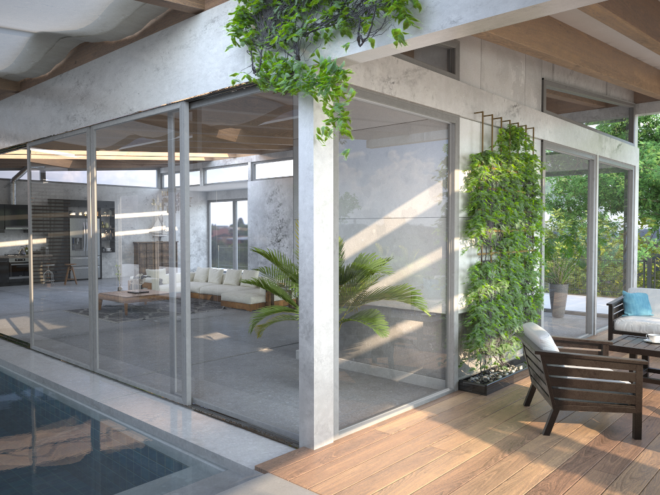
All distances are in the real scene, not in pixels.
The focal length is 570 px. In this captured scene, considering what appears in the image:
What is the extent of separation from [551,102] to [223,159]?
4530mm

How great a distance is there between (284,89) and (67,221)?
414 centimetres

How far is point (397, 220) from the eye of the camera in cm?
484

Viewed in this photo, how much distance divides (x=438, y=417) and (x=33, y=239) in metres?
5.69

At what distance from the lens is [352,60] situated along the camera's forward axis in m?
3.86

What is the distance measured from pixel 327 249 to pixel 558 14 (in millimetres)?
3640

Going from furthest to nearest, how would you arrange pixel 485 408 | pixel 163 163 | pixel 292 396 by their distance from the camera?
pixel 163 163 → pixel 485 408 → pixel 292 396

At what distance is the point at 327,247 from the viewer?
412cm

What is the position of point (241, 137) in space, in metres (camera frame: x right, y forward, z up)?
(-0.72, 4.67, 0.90)

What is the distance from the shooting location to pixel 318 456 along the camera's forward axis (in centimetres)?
395

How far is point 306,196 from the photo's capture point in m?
4.05

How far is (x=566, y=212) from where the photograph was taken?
7.66m

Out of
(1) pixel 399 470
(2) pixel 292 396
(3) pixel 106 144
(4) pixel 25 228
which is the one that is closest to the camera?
(1) pixel 399 470

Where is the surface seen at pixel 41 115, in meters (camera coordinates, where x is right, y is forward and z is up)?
(-3.61, 7.16, 1.66)

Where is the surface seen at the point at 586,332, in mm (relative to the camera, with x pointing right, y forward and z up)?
(3757, 8360, -1249)

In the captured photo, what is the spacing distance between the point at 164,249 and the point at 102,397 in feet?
5.06

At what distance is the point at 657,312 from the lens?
756cm

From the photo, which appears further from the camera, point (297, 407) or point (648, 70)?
point (648, 70)

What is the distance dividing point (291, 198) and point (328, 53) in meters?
1.08

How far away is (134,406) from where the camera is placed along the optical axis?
16.9ft

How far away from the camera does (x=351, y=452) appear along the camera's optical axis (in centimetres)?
402

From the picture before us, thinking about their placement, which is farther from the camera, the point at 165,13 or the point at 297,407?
the point at 165,13

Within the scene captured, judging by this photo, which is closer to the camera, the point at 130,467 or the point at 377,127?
the point at 130,467
